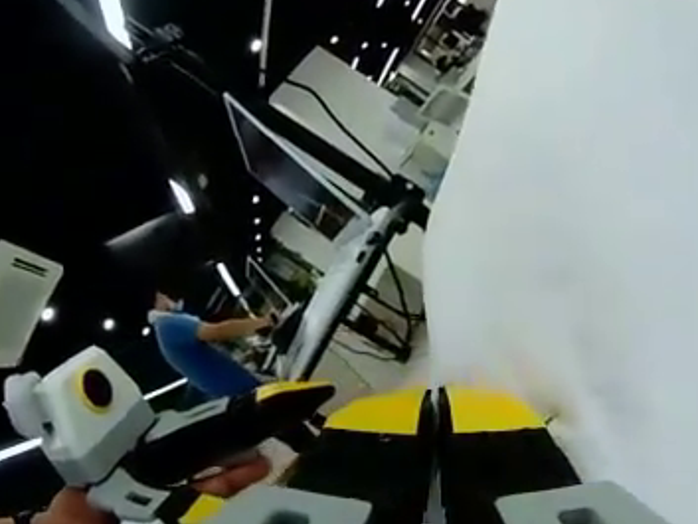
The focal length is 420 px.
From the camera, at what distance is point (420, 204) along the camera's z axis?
25.08 inches

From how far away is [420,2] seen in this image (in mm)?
4797

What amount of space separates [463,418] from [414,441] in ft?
0.051

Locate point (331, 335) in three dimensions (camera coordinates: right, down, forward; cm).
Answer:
(-2.2, 8.5, 48.1)

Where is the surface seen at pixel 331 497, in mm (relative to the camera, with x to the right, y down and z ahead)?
(-5, 43, 68)

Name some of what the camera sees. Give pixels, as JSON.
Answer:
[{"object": "raised page", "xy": [611, 220]}]

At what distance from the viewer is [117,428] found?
0.211 m

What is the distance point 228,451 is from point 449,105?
3225 millimetres

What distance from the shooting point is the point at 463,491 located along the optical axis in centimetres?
7.1

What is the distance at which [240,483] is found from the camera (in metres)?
0.238

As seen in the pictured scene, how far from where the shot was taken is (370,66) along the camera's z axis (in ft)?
16.706

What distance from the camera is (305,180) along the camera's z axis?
0.536 metres

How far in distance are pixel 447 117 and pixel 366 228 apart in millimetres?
2957

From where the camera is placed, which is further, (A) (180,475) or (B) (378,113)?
(B) (378,113)

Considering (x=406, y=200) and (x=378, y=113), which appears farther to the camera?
(x=378, y=113)

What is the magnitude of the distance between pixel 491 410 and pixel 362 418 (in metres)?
0.032

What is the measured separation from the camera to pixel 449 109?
10.066ft

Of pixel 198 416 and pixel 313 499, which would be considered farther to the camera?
pixel 198 416
